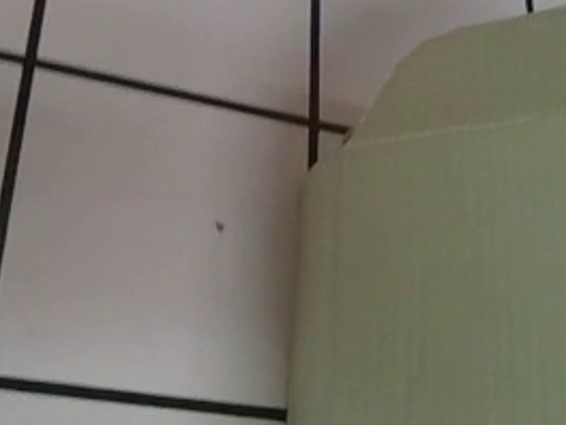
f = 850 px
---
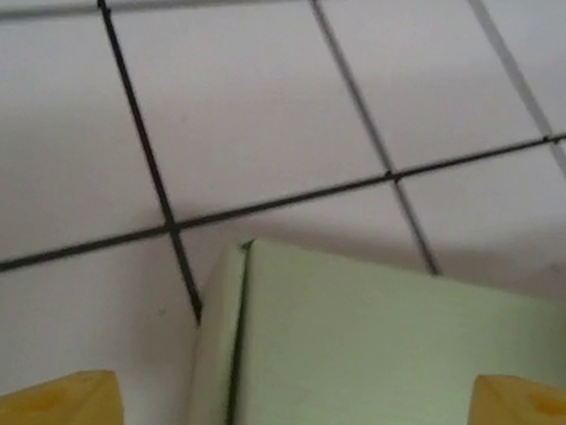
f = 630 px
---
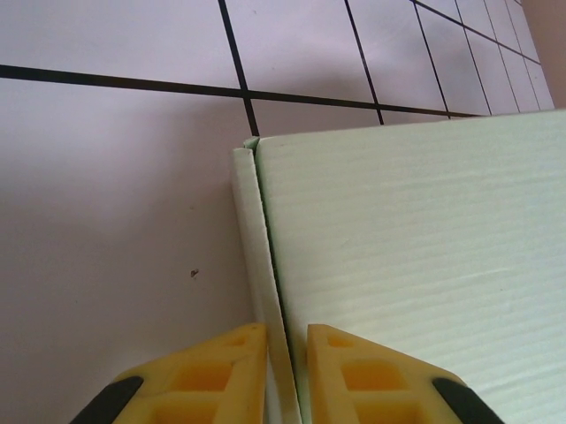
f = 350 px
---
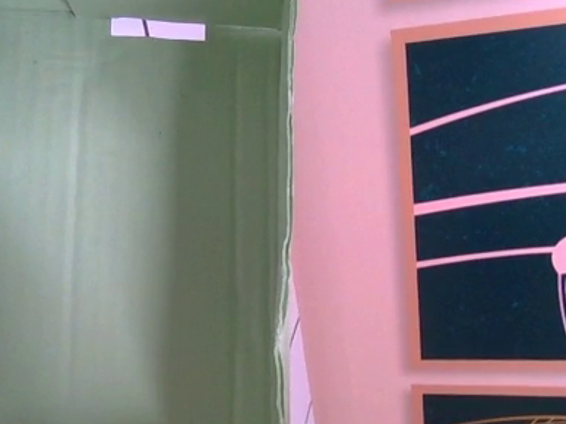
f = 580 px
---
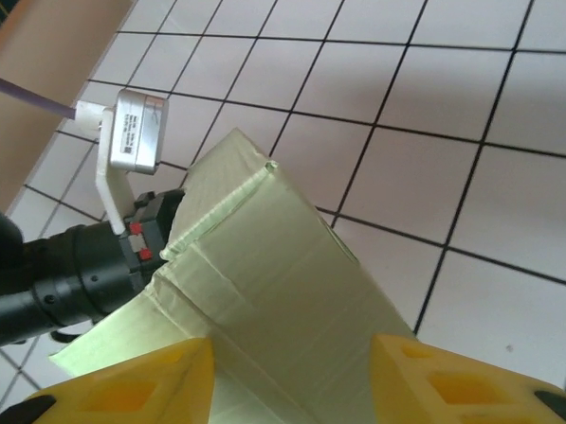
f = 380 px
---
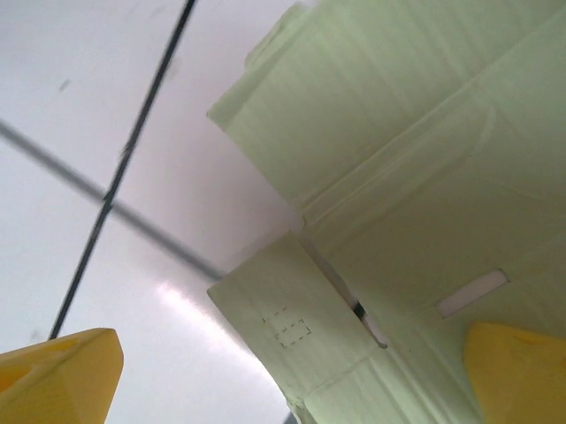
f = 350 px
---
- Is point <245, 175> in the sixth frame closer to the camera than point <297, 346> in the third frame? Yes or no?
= no
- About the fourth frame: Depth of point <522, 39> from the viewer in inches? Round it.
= 18
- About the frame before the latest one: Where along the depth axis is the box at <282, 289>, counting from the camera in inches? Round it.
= 4
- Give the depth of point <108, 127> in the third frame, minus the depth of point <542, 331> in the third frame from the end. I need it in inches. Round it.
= -17
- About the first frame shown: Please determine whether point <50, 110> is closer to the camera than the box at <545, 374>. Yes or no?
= no
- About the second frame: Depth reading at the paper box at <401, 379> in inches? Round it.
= 7
